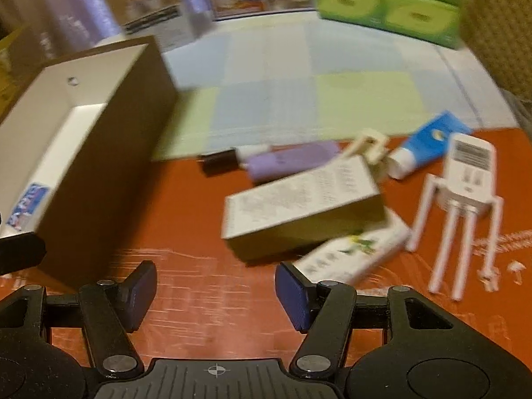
Give me the longest visible dimension of the small product box near (328, 201).
Answer: 0.141 m
Which is nearer in depth, the blue tube or the small product box near (328, 201)?
Answer: the small product box
